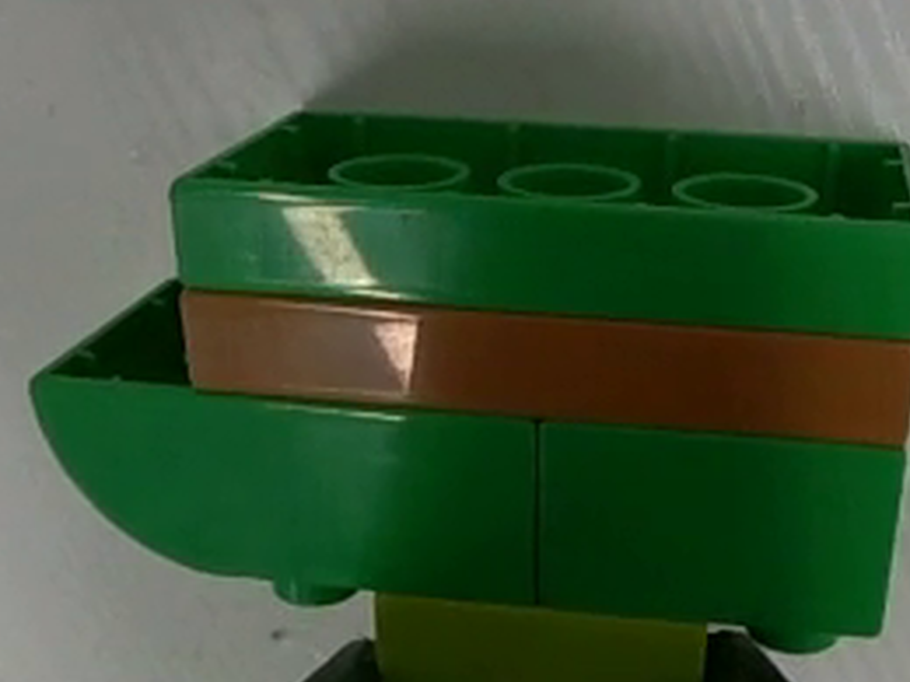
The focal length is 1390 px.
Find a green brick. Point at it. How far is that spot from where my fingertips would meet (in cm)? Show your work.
Where the fingertips would meet: pixel (553, 667), depth ≈ 14.9 cm
Green brick: pixel (761, 533), depth ≈ 12.4 cm
Ahead = object depth - fingertip depth = 12.4 - 14.9 = -2.5 cm
Right of the fingertips ≈ 1.9 cm
Down from the fingertips ≈ -1.5 cm
Straight-line distance = √(ahead² + right² + down²) = √((-2.5)² + 1.9² + (-1.5)²) = 3.5 cm
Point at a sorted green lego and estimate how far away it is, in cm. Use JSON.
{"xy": [561, 218], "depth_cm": 11.5}
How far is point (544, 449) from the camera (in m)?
0.123
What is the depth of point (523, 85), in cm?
13.9
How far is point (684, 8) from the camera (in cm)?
13.4
